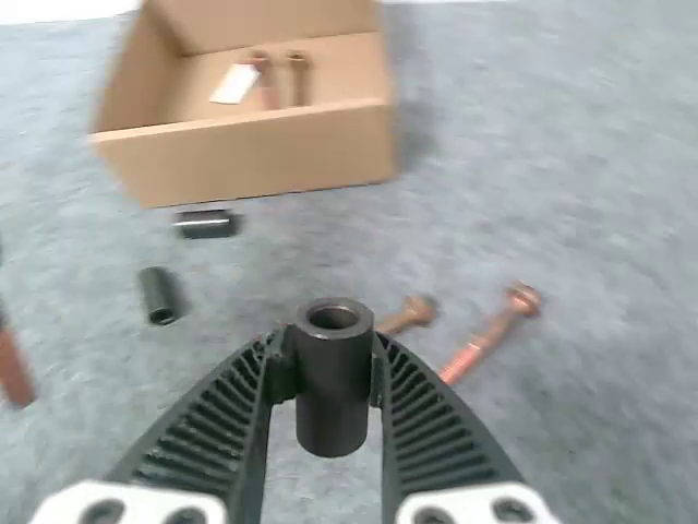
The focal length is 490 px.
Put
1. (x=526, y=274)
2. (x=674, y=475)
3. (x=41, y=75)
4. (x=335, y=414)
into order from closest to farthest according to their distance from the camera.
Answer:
1. (x=335, y=414)
2. (x=674, y=475)
3. (x=526, y=274)
4. (x=41, y=75)

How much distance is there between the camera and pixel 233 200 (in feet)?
1.152

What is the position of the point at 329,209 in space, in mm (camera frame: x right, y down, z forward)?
(-20, -37, 335)

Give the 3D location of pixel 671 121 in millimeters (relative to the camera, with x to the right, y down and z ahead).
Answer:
(215, -97, 339)

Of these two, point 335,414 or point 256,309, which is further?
point 256,309

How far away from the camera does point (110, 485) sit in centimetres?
7.3

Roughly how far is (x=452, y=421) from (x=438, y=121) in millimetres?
307

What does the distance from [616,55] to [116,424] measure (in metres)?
0.431

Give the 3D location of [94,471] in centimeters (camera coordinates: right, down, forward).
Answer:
(-13.9, 10.9, 25.8)

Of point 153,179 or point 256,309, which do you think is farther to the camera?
point 153,179

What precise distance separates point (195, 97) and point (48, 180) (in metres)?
0.133

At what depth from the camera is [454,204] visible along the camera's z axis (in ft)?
1.064

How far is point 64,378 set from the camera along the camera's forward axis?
289mm

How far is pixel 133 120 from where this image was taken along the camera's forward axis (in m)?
0.363

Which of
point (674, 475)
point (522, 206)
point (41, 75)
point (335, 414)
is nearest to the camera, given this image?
point (335, 414)

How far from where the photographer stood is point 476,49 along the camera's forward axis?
408 mm

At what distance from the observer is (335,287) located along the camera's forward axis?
0.300 meters

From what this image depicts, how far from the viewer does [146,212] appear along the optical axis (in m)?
0.354

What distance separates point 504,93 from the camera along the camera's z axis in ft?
1.232

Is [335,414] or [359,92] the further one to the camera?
[359,92]

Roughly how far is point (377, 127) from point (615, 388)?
0.192m

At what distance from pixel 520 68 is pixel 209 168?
25.2 centimetres

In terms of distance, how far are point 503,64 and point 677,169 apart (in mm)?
153
